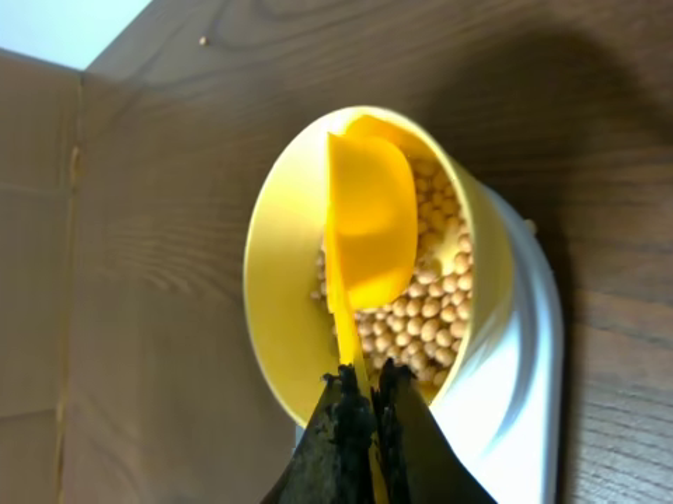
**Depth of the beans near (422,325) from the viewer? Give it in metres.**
0.180

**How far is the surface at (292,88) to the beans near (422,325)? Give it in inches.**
8.7

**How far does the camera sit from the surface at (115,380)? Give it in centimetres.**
61.4

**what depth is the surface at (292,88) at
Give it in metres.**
0.331

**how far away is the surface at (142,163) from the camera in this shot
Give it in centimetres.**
56.7

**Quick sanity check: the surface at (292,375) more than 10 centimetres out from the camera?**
Yes.

